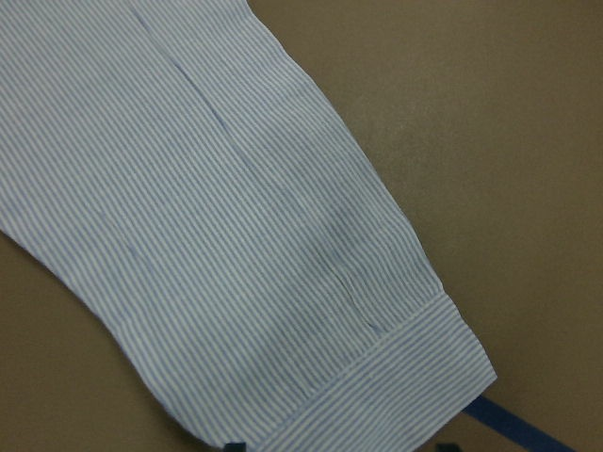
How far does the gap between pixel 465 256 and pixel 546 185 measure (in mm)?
61

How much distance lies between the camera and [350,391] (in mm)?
173

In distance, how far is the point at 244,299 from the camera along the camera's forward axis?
7.12 inches

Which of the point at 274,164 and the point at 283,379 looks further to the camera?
the point at 274,164

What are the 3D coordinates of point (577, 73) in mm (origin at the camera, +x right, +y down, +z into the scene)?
(155, -85, 246)

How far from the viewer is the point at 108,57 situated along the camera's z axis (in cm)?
20.9

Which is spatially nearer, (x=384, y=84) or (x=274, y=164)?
(x=274, y=164)

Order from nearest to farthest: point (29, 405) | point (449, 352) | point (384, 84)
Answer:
1. point (29, 405)
2. point (449, 352)
3. point (384, 84)

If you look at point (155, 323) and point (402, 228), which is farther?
point (402, 228)

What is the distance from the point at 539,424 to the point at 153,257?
0.583 ft

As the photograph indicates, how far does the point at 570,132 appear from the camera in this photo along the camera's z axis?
233 mm

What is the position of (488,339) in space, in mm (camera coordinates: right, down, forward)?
(82, 51, 192)

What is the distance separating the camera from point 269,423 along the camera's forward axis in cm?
16.4

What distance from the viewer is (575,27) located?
0.256 meters

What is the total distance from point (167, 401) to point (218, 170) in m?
0.099

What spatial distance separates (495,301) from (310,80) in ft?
0.454

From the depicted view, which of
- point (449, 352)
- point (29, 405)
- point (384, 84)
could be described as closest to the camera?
point (29, 405)

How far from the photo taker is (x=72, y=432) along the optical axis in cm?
16.0

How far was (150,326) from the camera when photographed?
6.81 inches

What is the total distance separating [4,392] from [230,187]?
11.7cm

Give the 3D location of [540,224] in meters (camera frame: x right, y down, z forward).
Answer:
(0.116, 0.000, 0.213)

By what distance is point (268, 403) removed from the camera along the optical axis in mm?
168

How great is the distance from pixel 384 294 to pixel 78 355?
127mm
